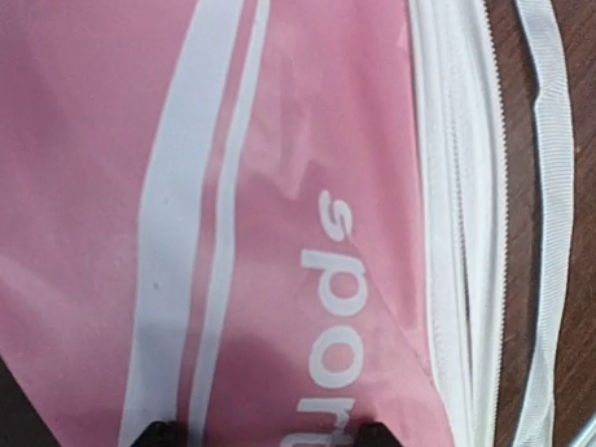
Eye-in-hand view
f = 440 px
1. what depth is the surface at <171, 56> at
0.093m
2. Report the depth value at the surface at <281, 183>.
0.102m
3. Tell me if the surface at <355, 57> is farther away than the surface at <556, 424>.
no
4. Which has the larger distance to the camera, the surface at <144, 25> or the surface at <568, 62>?
the surface at <568, 62>
5. Please tell me the depth of the surface at <271, 87> as seen from the camera.
0.100m
6. Can you measure the surface at <568, 62> to the surface at <556, 424>?
0.146m
7. What's the spatial distance between the surface at <281, 183> and the surface at <271, 87>?
0.023m
